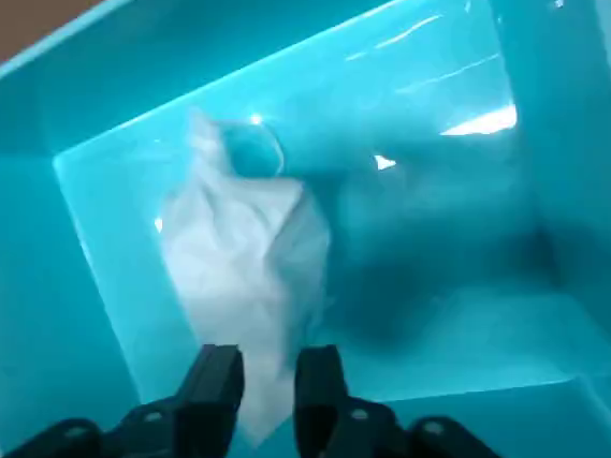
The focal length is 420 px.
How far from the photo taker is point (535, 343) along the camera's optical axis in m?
0.224

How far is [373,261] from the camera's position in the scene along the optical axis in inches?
9.59

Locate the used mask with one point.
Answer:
(249, 270)

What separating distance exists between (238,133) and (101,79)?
79 mm

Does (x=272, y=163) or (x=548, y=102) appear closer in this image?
(x=548, y=102)

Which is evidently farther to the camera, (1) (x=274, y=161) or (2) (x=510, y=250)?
(1) (x=274, y=161)

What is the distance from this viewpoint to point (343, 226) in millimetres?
245

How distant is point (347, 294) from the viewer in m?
0.252

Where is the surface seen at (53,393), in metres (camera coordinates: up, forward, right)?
(-0.109, 0.267, -0.168)

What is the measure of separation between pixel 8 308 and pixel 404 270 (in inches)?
9.65

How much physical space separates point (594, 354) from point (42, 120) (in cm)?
33.1

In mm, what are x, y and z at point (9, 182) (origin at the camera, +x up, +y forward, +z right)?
(32, 278, -203)

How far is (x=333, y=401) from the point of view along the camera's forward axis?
0.108 metres

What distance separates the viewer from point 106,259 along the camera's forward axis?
1.012ft

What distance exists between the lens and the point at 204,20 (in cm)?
18.8

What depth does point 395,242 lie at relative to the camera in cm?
23.8

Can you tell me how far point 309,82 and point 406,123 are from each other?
0.060m

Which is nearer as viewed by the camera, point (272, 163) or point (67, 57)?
point (67, 57)
